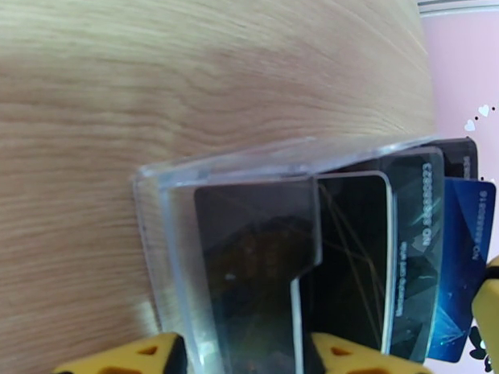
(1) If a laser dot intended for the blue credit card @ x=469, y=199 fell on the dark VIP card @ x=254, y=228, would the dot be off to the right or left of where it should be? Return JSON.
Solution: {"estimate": "left"}
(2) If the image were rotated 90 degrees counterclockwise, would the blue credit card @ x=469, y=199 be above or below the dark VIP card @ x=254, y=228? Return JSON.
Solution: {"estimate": "above"}
